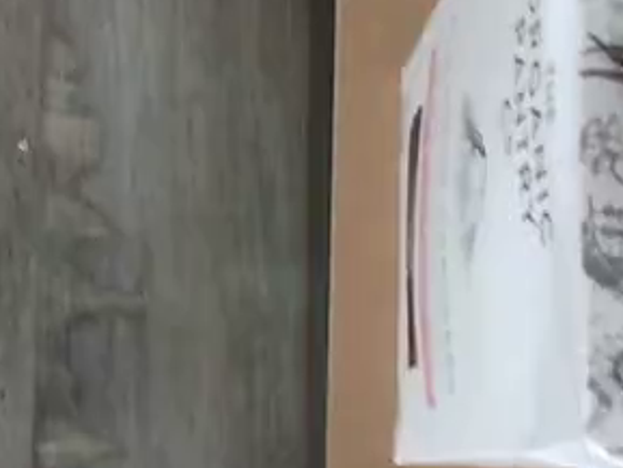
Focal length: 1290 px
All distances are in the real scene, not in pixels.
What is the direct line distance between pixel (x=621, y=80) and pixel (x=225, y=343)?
Approximately 25.9 cm

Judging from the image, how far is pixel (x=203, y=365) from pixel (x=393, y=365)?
Approximately 9.0 cm

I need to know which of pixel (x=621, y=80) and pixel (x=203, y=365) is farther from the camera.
Pixel (x=203, y=365)

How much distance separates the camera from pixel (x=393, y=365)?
Approximately 38.2 cm

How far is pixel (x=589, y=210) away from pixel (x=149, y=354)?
Approximately 26.2 cm

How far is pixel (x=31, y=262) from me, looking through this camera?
Approximately 44.7 cm

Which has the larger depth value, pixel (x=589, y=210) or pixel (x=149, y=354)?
Pixel (x=149, y=354)

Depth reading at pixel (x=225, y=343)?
Approximately 45.0 cm

